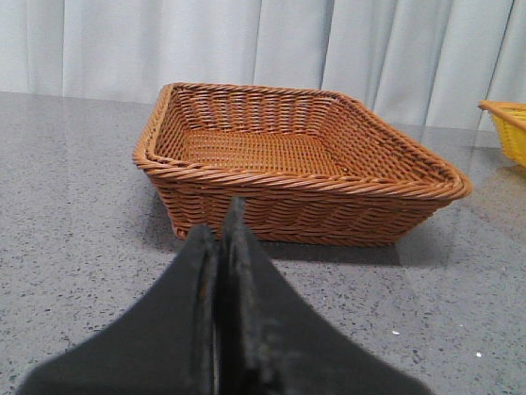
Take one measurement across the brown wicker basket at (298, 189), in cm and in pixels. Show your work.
Physical size ≈ 23.7 cm
Opposite edges: (133, 157), (462, 173)
Size in pixels = sqrt((462 - 133)^2 + (173 - 157)^2) = 329 px
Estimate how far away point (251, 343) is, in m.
0.07
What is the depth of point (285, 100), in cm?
61.0
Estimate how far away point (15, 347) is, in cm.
23.1
